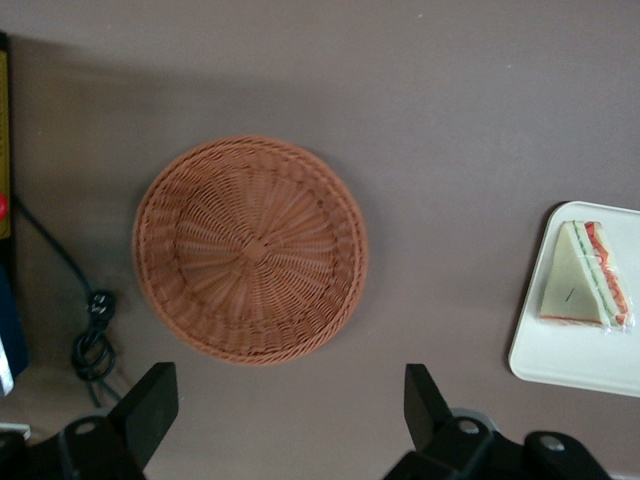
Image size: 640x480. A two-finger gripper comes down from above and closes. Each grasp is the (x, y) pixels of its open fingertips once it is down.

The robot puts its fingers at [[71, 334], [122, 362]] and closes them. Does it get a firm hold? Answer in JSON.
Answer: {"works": true}

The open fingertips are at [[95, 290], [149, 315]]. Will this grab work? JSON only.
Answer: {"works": false, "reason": "off_balance"}

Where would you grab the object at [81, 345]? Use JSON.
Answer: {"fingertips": [[67, 338], [120, 347]]}

